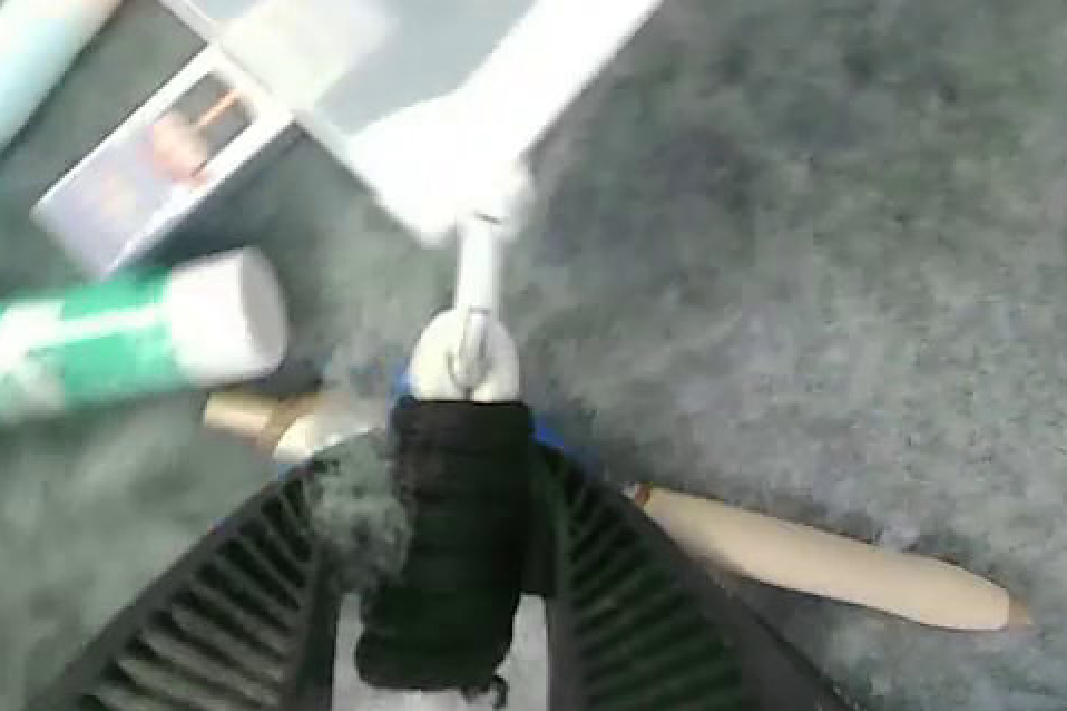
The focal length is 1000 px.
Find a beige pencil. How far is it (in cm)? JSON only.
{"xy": [825, 558], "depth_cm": 17.0}
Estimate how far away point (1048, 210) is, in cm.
15.8
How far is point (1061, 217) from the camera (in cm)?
15.8
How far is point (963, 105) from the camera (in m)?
0.155
